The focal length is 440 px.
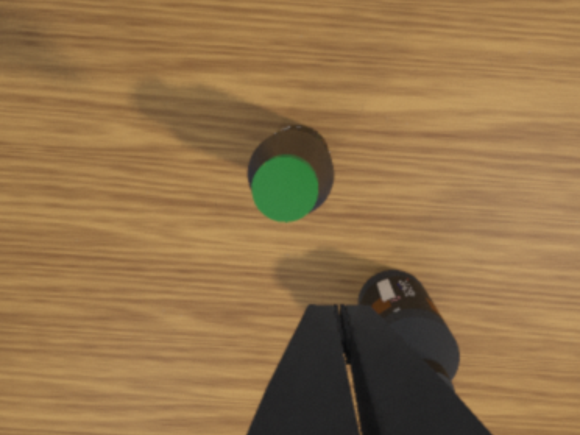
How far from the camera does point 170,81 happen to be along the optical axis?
13.47 inches

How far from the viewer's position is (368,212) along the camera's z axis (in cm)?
35.8

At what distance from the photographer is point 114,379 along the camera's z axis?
1.335ft

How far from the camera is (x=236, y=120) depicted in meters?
0.346

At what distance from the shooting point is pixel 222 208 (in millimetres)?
364

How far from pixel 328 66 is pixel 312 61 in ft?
0.041

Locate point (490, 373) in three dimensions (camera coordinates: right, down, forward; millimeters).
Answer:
(174, 134, 385)

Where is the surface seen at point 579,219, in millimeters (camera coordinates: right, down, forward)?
(234, 1, 348)

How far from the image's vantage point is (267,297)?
0.380 meters

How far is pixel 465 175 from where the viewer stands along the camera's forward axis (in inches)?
13.60

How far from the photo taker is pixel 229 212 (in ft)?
1.196

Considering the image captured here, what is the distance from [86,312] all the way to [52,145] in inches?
5.62
